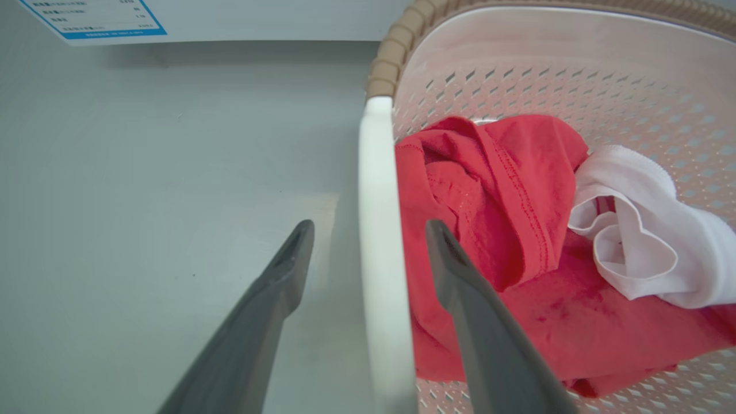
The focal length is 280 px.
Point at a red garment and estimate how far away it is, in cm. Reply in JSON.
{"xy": [486, 176], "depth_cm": 16.9}
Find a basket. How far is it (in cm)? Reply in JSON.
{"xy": [619, 65], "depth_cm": 16.2}
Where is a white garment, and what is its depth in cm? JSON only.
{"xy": [663, 242], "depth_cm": 16.3}
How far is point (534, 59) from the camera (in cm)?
15.5
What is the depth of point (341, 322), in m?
0.224
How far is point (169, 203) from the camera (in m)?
0.224
